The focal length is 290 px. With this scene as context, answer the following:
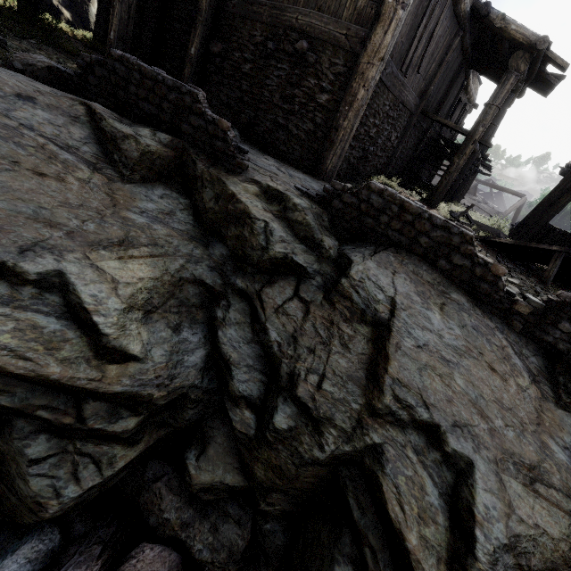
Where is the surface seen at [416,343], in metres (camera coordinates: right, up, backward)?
(1.74, -0.77, -3.81)

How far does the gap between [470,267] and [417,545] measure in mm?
3574

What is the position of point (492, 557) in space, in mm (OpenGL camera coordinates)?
(2031, -2660, -2795)

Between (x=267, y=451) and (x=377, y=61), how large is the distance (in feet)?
24.1

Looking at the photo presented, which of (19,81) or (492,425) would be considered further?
(19,81)

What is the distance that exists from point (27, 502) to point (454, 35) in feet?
46.5

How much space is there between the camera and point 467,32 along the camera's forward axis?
9.17m

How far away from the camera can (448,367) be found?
369 cm

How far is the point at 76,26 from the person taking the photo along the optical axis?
12.1 meters

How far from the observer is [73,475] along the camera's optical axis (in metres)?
3.43

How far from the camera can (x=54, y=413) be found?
10.7 ft

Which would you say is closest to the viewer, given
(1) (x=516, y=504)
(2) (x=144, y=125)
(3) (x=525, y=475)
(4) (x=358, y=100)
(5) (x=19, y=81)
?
(1) (x=516, y=504)

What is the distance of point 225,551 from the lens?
13.5 feet

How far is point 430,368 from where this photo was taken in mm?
3643

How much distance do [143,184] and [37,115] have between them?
1381 millimetres

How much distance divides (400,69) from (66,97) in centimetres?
725

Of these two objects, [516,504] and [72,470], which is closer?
[516,504]

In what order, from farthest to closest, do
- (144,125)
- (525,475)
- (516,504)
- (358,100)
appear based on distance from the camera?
(358,100), (144,125), (525,475), (516,504)

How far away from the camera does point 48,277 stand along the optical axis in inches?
119

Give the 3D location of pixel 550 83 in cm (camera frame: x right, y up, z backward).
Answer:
(925, 707, -998)

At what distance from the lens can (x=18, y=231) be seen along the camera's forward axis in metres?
2.95

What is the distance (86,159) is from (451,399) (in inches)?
226

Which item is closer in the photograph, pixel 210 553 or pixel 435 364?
pixel 435 364
